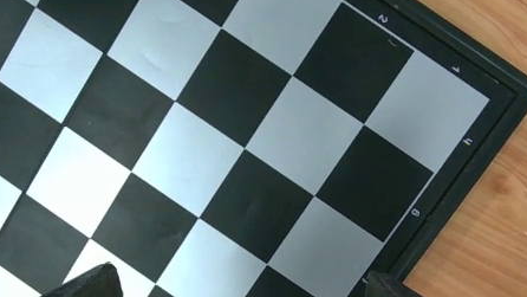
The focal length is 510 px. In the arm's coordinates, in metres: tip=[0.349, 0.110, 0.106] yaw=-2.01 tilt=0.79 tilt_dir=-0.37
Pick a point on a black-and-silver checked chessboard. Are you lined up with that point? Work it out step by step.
Black-and-silver checked chessboard: pixel (180, 108)
Going straight down, the gripper lands at: (260, 246)
Offset right in the picture ≈ -0.033 m
Offset up in the picture ≈ 0.059 m
Picture right, in the arm's axes = (cos(yaw), sin(yaw)) = (cos(-2.01), sin(-2.01)) = (-0.425, -0.905)
Picture up, in the arm's axes = (-sin(yaw), cos(yaw)) = (0.905, -0.425)
Move = offset right × picture right + offset up × picture up = -0.033 × (-0.425, -0.905) + 0.059 × (0.905, -0.425) = (0.067, 0.005) m
New position = tip + move = (0.349, 0.110) + (0.067, 0.005) = (0.416, 0.115) m
Distance to move = √(0.067² + 0.005²) = 0.067 m
Lined up (within 0.02 m)? 0.067 ≥ 0.02, so no
